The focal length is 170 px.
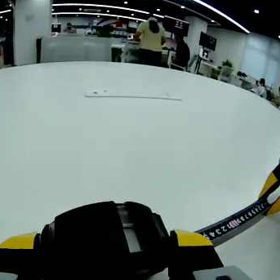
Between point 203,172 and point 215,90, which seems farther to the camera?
point 215,90

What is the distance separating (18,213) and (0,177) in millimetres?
68

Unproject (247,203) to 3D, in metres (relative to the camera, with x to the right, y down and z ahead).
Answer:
(0.164, 0.088, 0.210)

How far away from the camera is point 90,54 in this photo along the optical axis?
40.70 inches

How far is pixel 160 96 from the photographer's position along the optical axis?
1.624 feet

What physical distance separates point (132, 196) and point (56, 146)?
14.1 cm

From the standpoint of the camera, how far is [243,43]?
189.81 inches

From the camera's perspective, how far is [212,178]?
0.796 feet

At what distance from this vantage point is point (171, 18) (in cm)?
382.2

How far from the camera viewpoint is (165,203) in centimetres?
19.3

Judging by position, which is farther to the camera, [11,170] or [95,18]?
[95,18]

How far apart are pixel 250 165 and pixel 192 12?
7.210 m

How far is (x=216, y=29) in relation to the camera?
18.391ft

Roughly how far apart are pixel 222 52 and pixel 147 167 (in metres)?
7.247

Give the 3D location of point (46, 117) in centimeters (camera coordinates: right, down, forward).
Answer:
(-18.4, -4.6, 30.5)

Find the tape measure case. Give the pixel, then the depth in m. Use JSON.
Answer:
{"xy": [107, 252], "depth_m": 0.069}

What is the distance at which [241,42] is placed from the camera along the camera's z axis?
486.9cm

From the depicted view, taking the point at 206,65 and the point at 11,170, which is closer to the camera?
the point at 11,170
